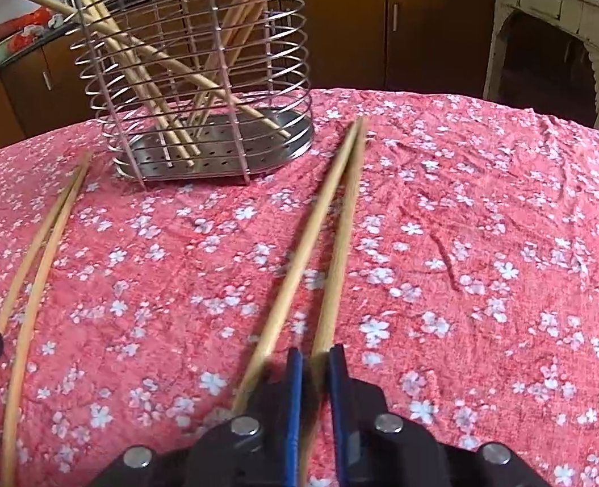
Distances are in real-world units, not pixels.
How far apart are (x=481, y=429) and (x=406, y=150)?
0.180 m

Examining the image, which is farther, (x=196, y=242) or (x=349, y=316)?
(x=196, y=242)

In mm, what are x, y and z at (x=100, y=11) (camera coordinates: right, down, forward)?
(-130, -154, 163)

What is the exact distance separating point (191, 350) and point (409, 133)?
0.682 feet

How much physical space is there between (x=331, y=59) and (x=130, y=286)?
1.268m

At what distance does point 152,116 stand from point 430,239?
176 mm

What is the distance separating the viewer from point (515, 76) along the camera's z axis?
0.851 m

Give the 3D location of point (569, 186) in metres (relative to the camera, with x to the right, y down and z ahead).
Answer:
(0.192, -0.046, 0.194)

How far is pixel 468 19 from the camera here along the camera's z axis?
976mm

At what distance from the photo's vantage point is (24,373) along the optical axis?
0.416ft

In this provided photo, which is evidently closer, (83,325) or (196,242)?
(83,325)

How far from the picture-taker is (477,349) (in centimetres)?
12.2

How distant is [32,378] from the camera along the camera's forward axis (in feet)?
0.411

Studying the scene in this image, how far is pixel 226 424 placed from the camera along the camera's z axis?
75 millimetres

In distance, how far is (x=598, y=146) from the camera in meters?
0.242

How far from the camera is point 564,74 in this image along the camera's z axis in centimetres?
94.2

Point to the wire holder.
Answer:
(197, 71)

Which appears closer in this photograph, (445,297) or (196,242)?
(445,297)
